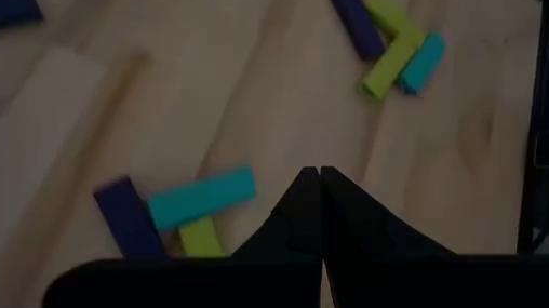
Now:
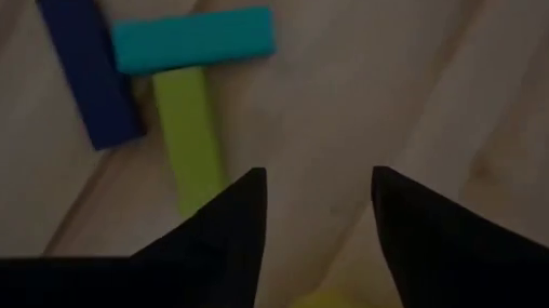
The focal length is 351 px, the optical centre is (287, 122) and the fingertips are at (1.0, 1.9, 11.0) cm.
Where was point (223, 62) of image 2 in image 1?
[223, 208]
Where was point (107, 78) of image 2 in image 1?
[147, 235]
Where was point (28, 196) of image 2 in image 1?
out of view
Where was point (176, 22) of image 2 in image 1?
[192, 189]
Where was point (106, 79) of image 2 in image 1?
[146, 236]
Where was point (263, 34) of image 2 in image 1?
[248, 184]
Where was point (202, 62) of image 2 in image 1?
[210, 211]
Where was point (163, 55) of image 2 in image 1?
[185, 213]
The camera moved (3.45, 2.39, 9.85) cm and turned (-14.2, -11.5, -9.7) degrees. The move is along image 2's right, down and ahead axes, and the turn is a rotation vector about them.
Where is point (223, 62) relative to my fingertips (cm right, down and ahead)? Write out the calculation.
Match in image 1: (223, 208)
Lens distortion: small
With the camera's turn undone = (223, 208) rotated by (14.2, 11.5, 9.7) degrees = (289, 113)
Disparity in x = 289 − 223 = 66 px
Pixels from centre = 289 − 287 = 2 px
Depth = (focal length × move right − pixels from centre × move ahead) / disparity = (351 × 3.45 − 2 × 9.85) / 66 = (1210.95 − 19.7) / 66 = 1191.25 / 66 = 18.0 cm
Right of the camera = (x − centre x) × depth / focal length = (223 − 287) × 18.0 / 351 = -3.3 cm
Down from the camera = (y − centre y) × depth / focal length = (62 − 122) × 18.0 / 351 = -3.1 cm
From the fingertips = (right, down, depth) − fingertips = (-3.3, -3.1, 18.0) − (1.0, 1.9, 11.0) = (-4.3, -5.0, 7.0) cm
Between the fingers? no
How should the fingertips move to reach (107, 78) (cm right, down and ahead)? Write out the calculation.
Match in image 1: (147, 235)
Lens distortion: small
With the camera's turn undone = (147, 235) rotated by (14.2, 11.5, 9.7) degrees = (219, 124)
Disparity in x = 219 − 107 = 112 px
Pixels from centre = 219 − 287 = -68 px
Depth = (focal length × move right − pixels from centre × move ahead) / disparity = (351 × 3.45 − (-68) × 9.85) / 112 = (1210.95 − (-669.8)) / 112 = 1880.75 / 112 = 16.8 cm
Right of the camera = (x − centre x) × depth / focal length = (107 − 287) × 16.8 / 351 = -8.6 cm
Down from the camera = (y − centre y) × depth / focal length = (78 − 122) × 16.8 / 351 = -2.1 cm
From the fingertips = (right, down, depth) − fingertips = (-8.6, -2.1, 16.8) − (1.0, 1.9, 11.0) = (-9.6, -4.0, 5.8) cm
Between the fingers? no
